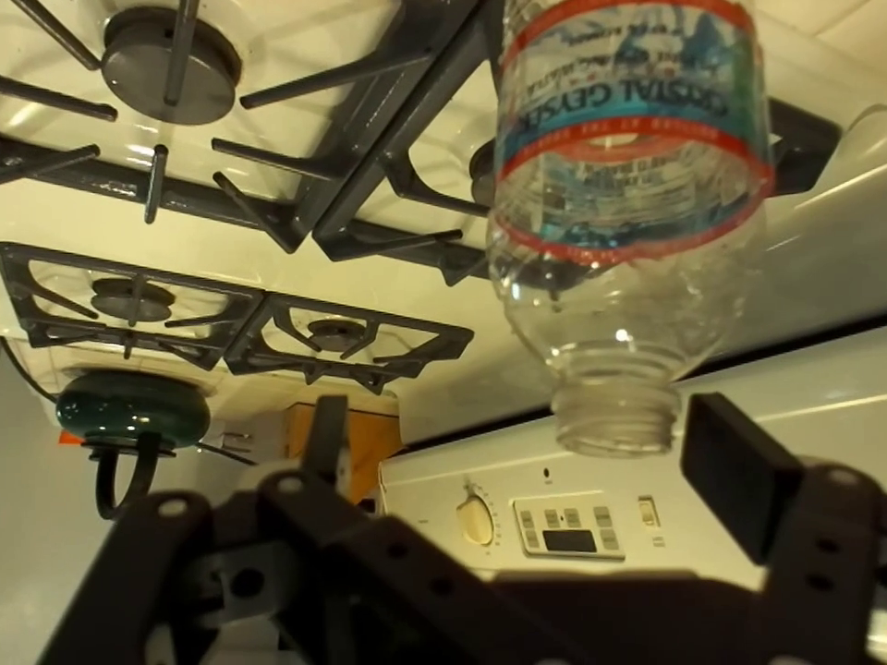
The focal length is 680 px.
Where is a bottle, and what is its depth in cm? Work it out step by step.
Location: (635, 172)
Endpoints: (491, 214), (763, 235)
Apparent span = √((763 - 491)² + (235 - 214)²) = 273 px
True span ≈ 6.1 cm
Distance = focal length · true span / apparent span = 680 · 6.1 / 273 = 15.2 cm
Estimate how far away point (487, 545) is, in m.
0.686
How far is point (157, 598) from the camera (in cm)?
8.9
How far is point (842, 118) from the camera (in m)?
0.337
